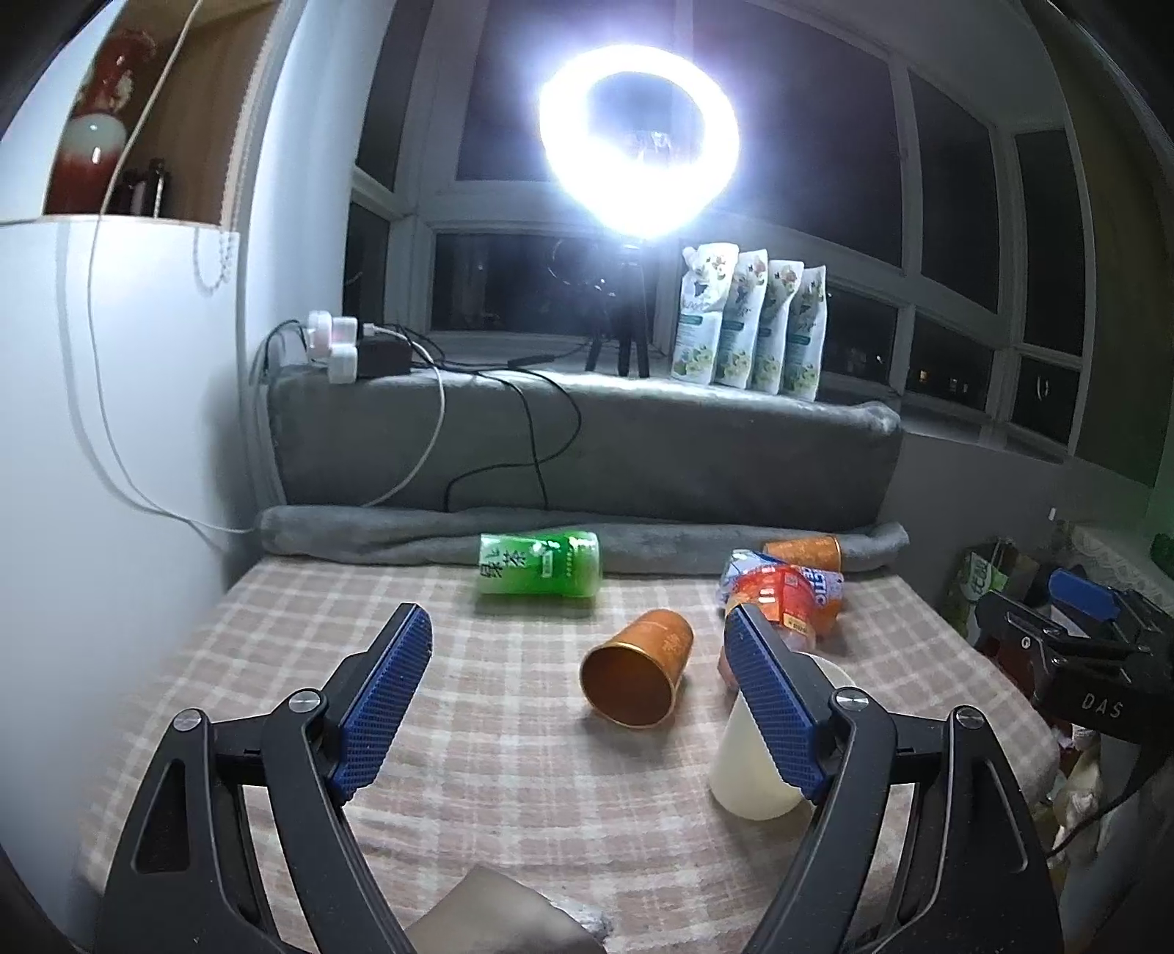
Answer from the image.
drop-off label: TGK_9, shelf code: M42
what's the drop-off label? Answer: TGK_9
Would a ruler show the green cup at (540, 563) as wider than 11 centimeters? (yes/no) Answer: no
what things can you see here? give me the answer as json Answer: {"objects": ["ring light", "pouches", "power cables", "green cup", "orange cups", "white cup", "crumpled wrappers", "checked cloth", "grey rolled blanket", "gripper", "windows", "vase"]}
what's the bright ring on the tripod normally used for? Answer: lighting up photos or videos
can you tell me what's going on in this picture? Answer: a gripper is held open over a checked cloth with some cups and wrappers lying around, in front of a dark window lit by a bright light.
